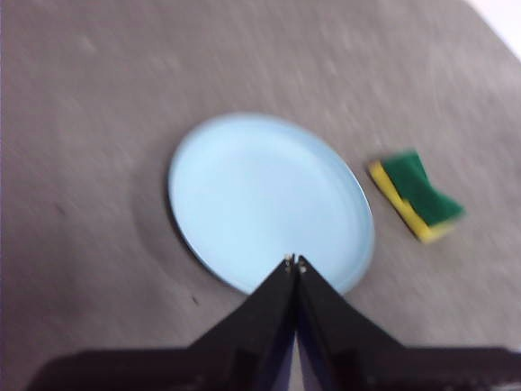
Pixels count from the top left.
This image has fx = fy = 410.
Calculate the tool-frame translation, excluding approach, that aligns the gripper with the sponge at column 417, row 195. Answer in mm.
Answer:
Go 137 millimetres to the right and 96 millimetres down.
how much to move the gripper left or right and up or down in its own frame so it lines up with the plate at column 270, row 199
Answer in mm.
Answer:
To center the plate at column 270, row 199 on the tool axis, the gripper moves 24 millimetres to the left and 80 millimetres down.
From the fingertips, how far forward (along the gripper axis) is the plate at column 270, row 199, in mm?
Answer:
Roughly 257 millimetres ahead of the tips.
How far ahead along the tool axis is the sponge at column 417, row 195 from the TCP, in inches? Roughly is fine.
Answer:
The sponge at column 417, row 195 is 12 inches ahead.
